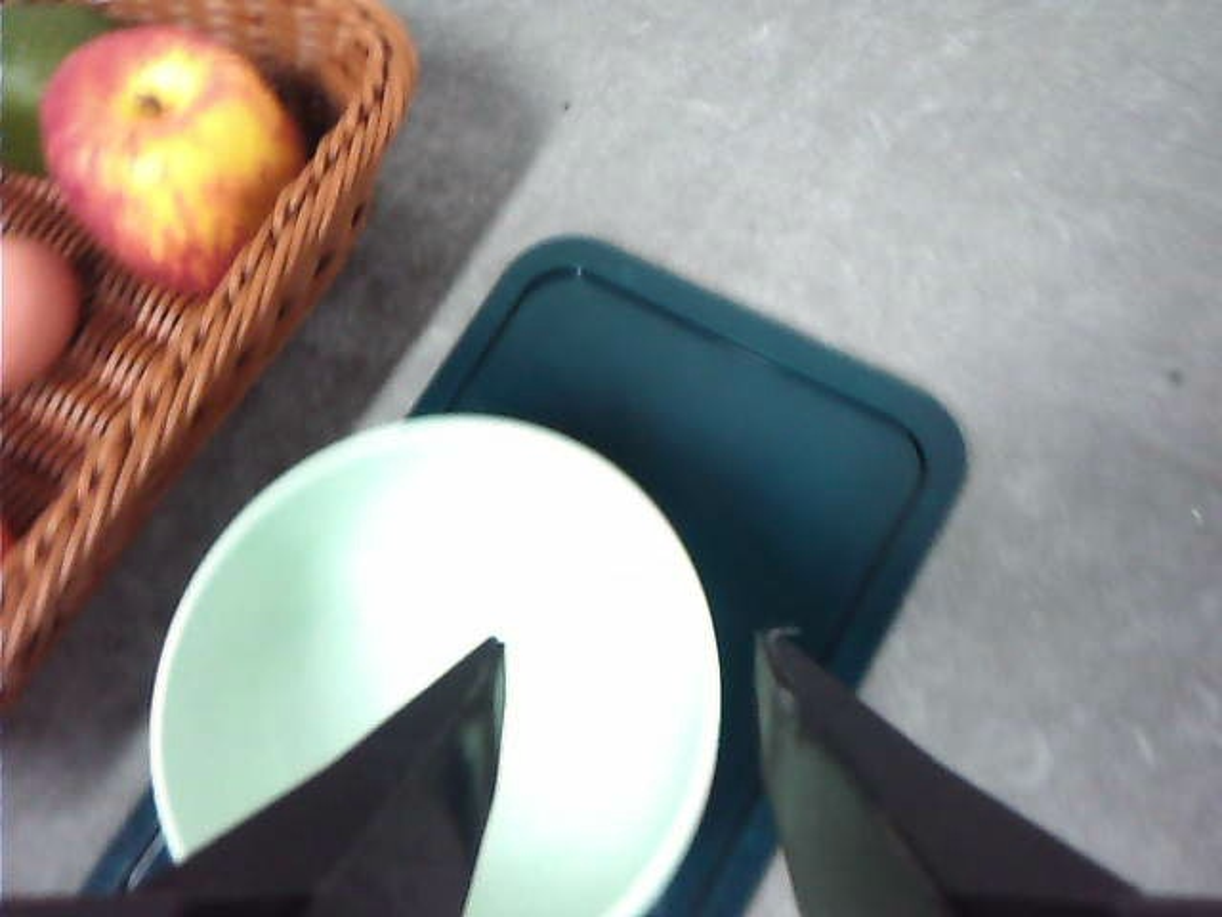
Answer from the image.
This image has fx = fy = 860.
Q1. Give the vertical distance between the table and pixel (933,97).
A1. 0 millimeters

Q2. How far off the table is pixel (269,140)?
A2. 62 millimeters

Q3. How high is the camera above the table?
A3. 262 millimeters

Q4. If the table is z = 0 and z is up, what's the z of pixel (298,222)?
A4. 63 millimeters

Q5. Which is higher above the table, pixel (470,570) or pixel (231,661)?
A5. pixel (231,661)

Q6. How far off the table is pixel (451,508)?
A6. 40 millimeters

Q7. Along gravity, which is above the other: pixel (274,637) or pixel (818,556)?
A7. pixel (274,637)

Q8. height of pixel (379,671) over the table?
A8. 16 millimeters

